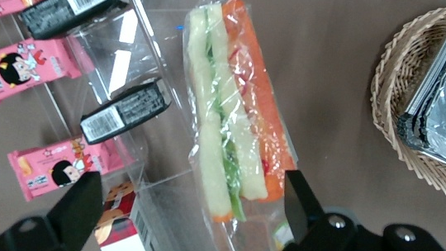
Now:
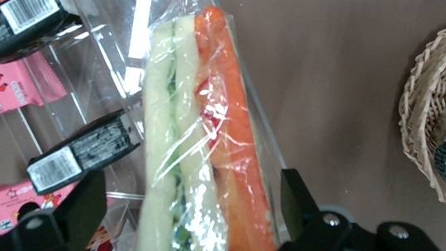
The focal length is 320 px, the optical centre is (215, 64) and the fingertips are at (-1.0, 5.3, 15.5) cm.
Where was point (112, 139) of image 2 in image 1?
[150, 100]
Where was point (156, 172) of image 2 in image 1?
[205, 111]
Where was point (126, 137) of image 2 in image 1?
[161, 99]
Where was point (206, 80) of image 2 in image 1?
[235, 50]
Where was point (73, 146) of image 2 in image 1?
[118, 106]
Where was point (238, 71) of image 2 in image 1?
[257, 45]
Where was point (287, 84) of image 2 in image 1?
[280, 66]
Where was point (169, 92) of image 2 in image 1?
[208, 58]
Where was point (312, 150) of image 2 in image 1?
[299, 122]
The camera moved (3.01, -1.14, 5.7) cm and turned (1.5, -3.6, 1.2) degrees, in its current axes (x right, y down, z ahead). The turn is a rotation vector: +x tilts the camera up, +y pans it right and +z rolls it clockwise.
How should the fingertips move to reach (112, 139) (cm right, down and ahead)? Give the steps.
Same point in image 1: (150, 100)
Lens distortion: small
With the camera's turn undone = (150, 100) rotated by (-1.5, 3.6, -1.2) degrees = (171, 109)
Disparity in x = 171 - 112 = 59 px
Pixels from centre = 171 - 215 = -44 px
Depth = (focal length * move right - pixels from centre * move ahead) / disparity = (320 * 3.01 - (-44) * 5.7) / 59 = (963.2 - (-250.8)) / 59 = 1214 / 59 = 20.6 cm
Right of the camera = (x - centre x) * depth / focal length = (112 - 215) * 20.6 / 320 = -6.6 cm
Down from the camera = (y - centre y) * depth / focal length = (139 - 64) * 20.6 / 320 = 4.8 cm
Offset = (right, down, depth) - fingertips = (-6.6, 4.8, 20.6) - (-1.0, 5.3, 15.5) = (-5.6, -0.5, 5.1) cm
Between the fingers? no
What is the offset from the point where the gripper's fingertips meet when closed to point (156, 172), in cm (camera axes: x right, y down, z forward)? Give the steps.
Same point in image 1: (205, 111)
Lens distortion: small
With the camera's turn undone = (205, 111) rotated by (-1.5, 3.6, -1.2) degrees = (226, 120)
Disparity in x = 226 - 156 = 70 px
Pixels from centre = 226 - 215 = 11 px
Depth = (focal length * move right - pixels from centre * move ahead) / disparity = (320 * 3.01 - 11 * 5.7) / 70 = (963.2 - 62.7) / 70 = 900.5 / 70 = 12.9 cm
Right of the camera = (x - centre x) * depth / focal length = (156 - 215) * 12.9 / 320 = -2.4 cm
Down from the camera = (y - centre y) * depth / focal length = (172 - 64) * 12.9 / 320 = 4.4 cm
Offset = (right, down, depth) - fingertips = (-2.4, 4.4, 12.9) - (-1.0, 5.3, 15.5) = (-1.4, -0.9, -2.6) cm
Between the fingers? maybe
